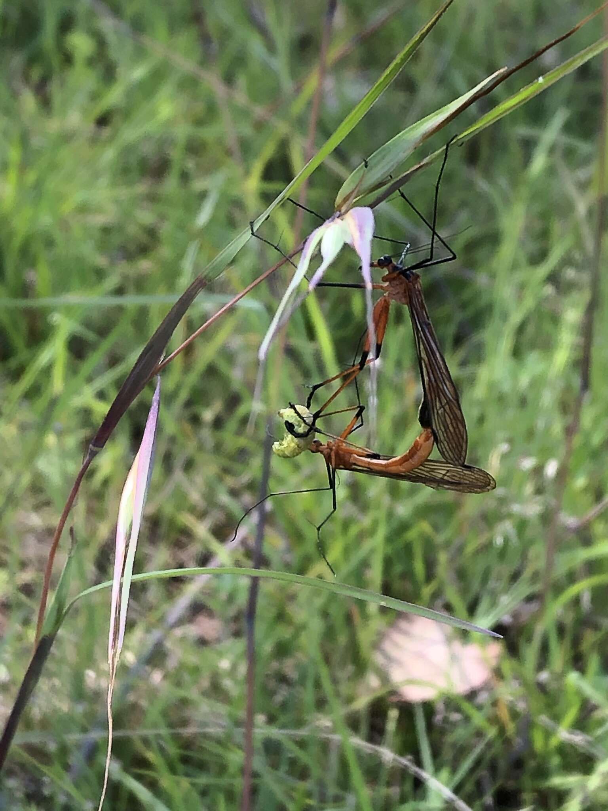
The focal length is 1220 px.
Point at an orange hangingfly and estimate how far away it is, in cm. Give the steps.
Pixel: (373, 461)
Edges: (276, 444), (494, 482)
Apparent size = sqrt((494 - 276)^2 + (482 - 444)^2) = 221 px
Real size ≈ 2.8 cm
Depth = focal length * real size / apparent size = 1220 * 2.8 / 221 = 15.5 cm
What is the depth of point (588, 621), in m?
0.202
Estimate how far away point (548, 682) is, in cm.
19.0
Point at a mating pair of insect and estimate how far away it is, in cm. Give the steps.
Pixel: (430, 408)
Edges: (330, 567), (447, 152)
Apparent size = sqrt((447 - 330)^2 + (567 - 152)^2) = 431 px
Real size ≈ 5.2 cm
Depth = focal length * real size / apparent size = 1220 * 5.2 / 431 = 14.7 cm
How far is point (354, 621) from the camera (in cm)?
19.8
